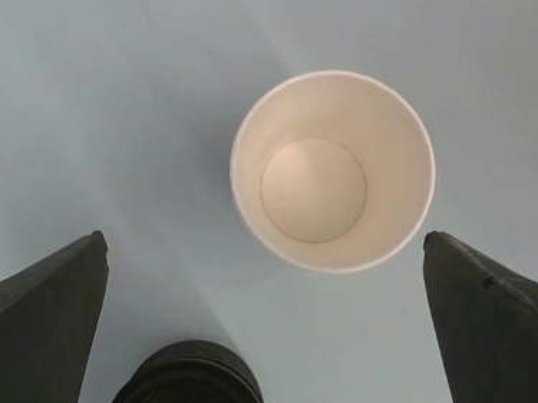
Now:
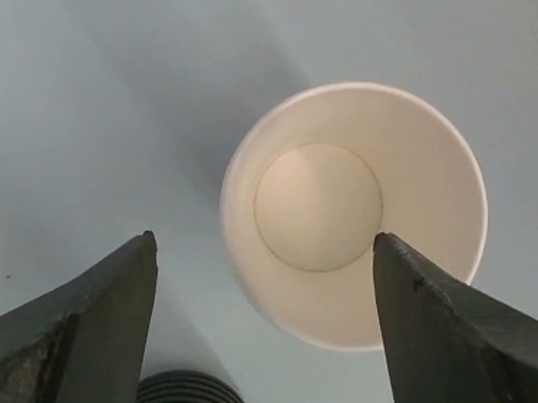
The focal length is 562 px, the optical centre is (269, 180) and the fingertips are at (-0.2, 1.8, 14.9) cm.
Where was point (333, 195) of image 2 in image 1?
[325, 181]
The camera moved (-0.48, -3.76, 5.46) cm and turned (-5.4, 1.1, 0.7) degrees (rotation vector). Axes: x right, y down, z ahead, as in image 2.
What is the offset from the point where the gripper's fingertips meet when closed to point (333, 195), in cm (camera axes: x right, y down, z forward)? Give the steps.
Match in image 1: (325, 181)
Lens distortion: small
Without the rotation = (325, 181) rotated by (5.4, -1.1, -0.7) degrees = (314, 127)
Shift in y = 127 - 195 = -68 px
Pixels from centre = 127 - 180 = -53 px
Depth = (focal length × move down - pixels from centre × move ahead) / shift = (562 × (-3.76) - (-53) × 5.46) / (-68) = (-2113.12 - (-289.38)) / (-68) = -1823.74 / (-68) = 26.8 cm
Right of the camera = (x - centre x) × depth / focal length = (333 - 269) × 26.8 / 562 = 3.1 cm
Down from the camera = (y - centre y) × depth / focal length = (195 - 180) × 26.8 / 562 = 0.7 cm
From the fingertips = (right, down, depth) - fingertips = (3.1, 0.7, 26.8) - (-0.2, 1.8, 14.9) = (3.3, -1.1, 11.9) cm
Between the fingers? no
